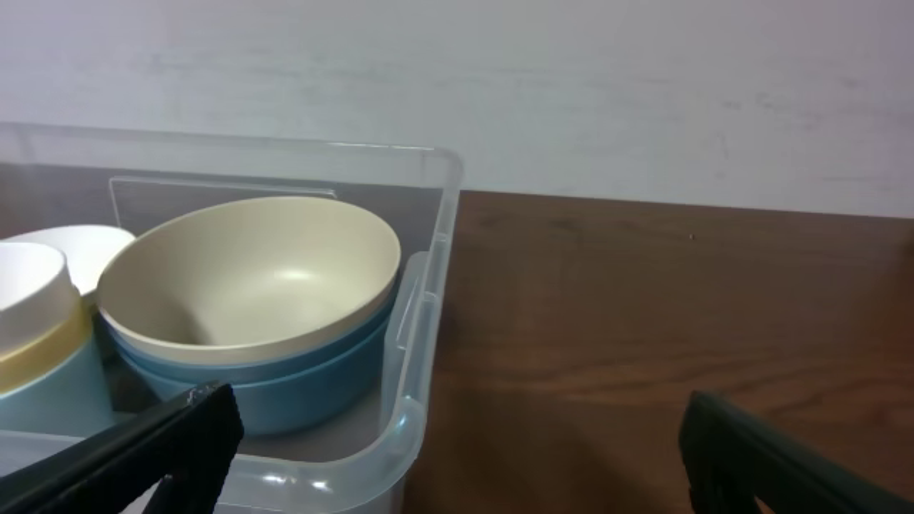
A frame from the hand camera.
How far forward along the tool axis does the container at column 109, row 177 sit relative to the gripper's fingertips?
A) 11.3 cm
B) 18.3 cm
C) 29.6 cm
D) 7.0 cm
C) 29.6 cm
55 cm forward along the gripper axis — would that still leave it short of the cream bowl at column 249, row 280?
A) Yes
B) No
B) No
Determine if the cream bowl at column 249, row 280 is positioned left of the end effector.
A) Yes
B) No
A) Yes
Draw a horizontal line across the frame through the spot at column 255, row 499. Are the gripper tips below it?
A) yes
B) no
B) no
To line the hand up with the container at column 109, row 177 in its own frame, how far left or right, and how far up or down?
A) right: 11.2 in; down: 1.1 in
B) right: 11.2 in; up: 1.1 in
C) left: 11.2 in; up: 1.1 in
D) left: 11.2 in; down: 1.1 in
D) left: 11.2 in; down: 1.1 in
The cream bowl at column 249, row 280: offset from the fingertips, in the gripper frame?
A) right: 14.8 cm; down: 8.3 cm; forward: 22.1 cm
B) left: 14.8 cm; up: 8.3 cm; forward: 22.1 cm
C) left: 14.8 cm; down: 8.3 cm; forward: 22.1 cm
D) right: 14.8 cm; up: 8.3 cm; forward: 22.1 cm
C) left: 14.8 cm; down: 8.3 cm; forward: 22.1 cm
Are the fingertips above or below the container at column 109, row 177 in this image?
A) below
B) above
A) below
